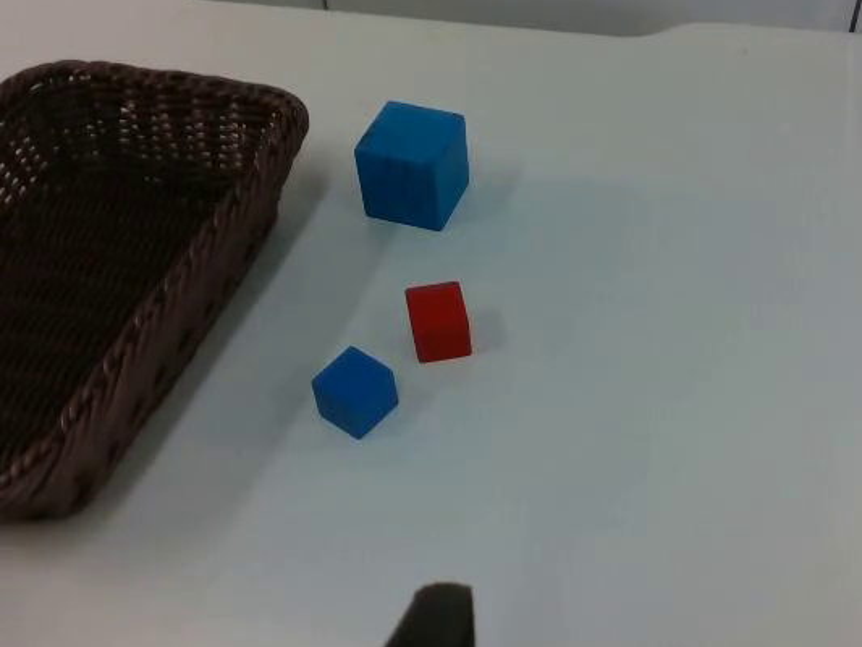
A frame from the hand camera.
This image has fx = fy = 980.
Operator: The red block at (437, 321): how wide?
(A) 2.9 cm
(B) 0.8 cm
(C) 1.5 cm
Robot: (A) 2.9 cm
Operator: Judging by the image, how wide do you think the large blue block at (413, 164) is?
(A) 0.7 cm
(B) 3.3 cm
(C) 1.5 cm
(D) 7.3 cm
Robot: (D) 7.3 cm
Operator: width check, the small blue block at (354, 392) vs 2.4 cm: is it wider
(A) No
(B) Yes
Robot: (B) Yes
Operator: Estimate how far the red block at (437, 321) lies from the large blue block at (413, 164) in the physical scene.
(A) 22.1 cm
(B) 10.8 cm
(C) 45.3 cm
(D) 5.3 cm
Robot: (B) 10.8 cm
Operator: Tell me which of the large blue block at (413, 164) and the small blue block at (354, 392) is more distant from the lens.
(A) the large blue block
(B) the small blue block
Robot: (A) the large blue block
Operator: Find the depth of the basket.
(A) 50.5 cm
(B) 94.6 cm
Robot: (A) 50.5 cm
